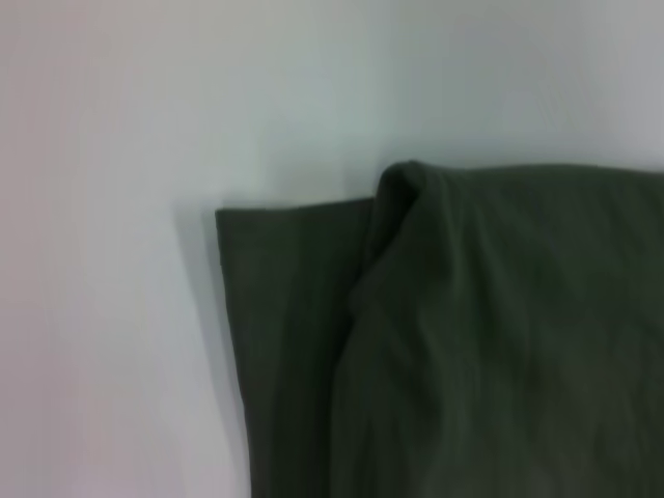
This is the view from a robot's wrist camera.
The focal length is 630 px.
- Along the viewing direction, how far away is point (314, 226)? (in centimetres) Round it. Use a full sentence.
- The camera is separated from point (314, 226) by 25 cm.
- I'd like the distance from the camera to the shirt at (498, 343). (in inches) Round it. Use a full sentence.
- The shirt at (498, 343) appears at a camera distance of 10 in.
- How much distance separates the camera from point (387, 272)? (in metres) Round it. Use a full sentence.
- From the viewpoint of this photo, point (387, 272) is 0.25 m away.
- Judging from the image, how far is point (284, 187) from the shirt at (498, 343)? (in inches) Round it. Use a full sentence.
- A string stretched from point (284, 187) to the shirt at (498, 343) would measure 4 in.
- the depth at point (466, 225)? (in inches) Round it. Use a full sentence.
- Point (466, 225) appears at a camera distance of 10 in.
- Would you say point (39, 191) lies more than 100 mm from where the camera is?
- Yes
